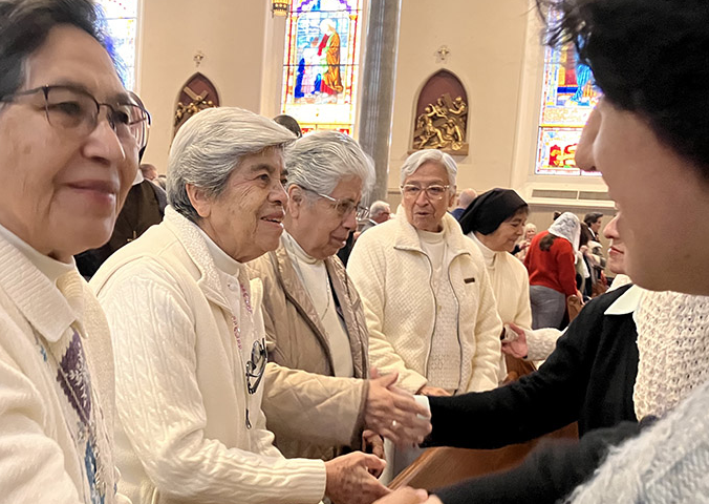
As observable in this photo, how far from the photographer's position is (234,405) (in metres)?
1.96

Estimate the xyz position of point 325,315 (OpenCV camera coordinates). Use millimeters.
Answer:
(-104, 228, 2931)

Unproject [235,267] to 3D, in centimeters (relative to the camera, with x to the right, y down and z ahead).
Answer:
(-32, 4, 220)

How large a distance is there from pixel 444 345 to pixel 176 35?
12063 mm

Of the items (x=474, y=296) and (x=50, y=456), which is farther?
(x=474, y=296)

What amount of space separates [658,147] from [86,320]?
94cm

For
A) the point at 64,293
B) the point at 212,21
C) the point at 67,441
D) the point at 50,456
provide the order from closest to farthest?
the point at 50,456, the point at 67,441, the point at 64,293, the point at 212,21

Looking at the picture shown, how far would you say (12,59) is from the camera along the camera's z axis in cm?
112

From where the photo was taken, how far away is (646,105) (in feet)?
2.63

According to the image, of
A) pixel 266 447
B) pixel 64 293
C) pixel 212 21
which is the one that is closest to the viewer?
pixel 64 293

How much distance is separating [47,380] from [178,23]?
14.3 meters

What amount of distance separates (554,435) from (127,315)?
201 cm

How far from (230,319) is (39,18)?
104 centimetres

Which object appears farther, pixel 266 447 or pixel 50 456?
pixel 266 447

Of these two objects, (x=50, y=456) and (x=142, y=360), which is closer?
(x=50, y=456)

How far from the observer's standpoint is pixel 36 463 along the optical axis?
2.86ft

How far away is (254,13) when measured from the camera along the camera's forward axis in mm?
14195

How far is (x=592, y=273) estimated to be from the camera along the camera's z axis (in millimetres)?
9392

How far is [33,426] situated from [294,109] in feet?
44.3

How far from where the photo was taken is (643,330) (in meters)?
1.86

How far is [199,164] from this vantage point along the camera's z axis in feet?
7.26

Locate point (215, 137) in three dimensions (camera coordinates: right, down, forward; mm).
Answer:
(-384, -316, 2255)

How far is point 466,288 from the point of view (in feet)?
12.7
